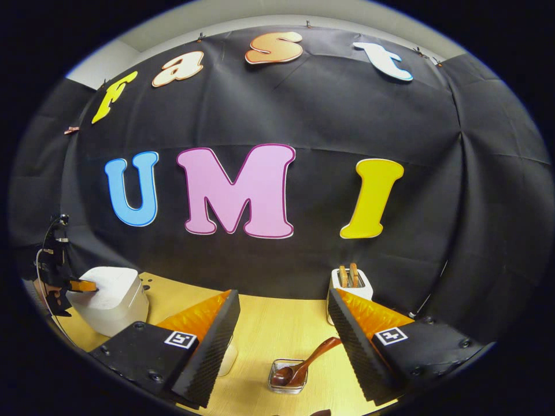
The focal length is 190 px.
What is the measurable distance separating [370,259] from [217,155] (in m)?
0.641

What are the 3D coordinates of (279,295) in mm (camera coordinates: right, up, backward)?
(8, -385, -650)

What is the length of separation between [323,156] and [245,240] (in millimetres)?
370

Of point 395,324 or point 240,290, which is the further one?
point 240,290

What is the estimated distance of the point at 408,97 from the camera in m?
0.413

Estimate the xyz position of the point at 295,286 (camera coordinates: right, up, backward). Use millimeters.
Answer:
(66, -331, -630)

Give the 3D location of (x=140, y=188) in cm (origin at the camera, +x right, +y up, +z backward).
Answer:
(-48.3, 8.4, -52.3)

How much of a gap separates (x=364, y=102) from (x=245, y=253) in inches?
26.49

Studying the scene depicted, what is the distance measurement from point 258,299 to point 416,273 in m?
0.622

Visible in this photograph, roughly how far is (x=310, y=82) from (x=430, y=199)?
1.900 feet

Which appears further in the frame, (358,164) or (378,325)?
(358,164)

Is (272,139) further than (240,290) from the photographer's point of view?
No

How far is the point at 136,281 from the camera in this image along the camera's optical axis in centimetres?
40.9

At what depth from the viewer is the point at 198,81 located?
432 millimetres

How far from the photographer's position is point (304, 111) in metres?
0.462

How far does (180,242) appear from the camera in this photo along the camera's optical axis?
59.7cm

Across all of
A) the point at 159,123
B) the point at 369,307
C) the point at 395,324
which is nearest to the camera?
the point at 395,324

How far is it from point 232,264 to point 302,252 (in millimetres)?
254

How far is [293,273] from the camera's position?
611 millimetres

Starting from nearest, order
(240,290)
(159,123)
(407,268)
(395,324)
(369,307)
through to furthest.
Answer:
1. (395,324)
2. (369,307)
3. (159,123)
4. (407,268)
5. (240,290)

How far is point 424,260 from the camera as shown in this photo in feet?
1.605

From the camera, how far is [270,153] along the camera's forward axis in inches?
19.24

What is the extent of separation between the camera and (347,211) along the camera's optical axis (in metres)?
0.533
